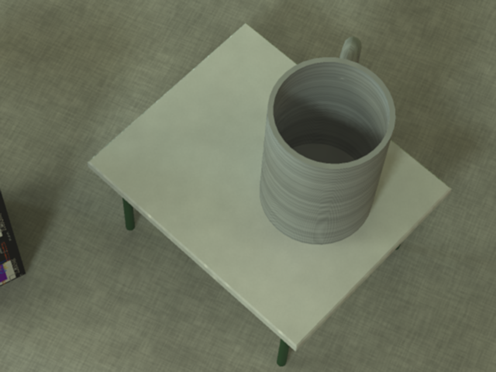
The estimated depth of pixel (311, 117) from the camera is 0.76 m.
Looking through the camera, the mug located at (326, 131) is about 0.78 m away.
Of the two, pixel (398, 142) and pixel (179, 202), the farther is pixel (398, 142).
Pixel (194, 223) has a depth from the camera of 0.77 m.
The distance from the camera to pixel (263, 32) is 0.94 m.
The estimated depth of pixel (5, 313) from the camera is 0.84 m.
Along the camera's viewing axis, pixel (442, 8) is 0.96 m out.
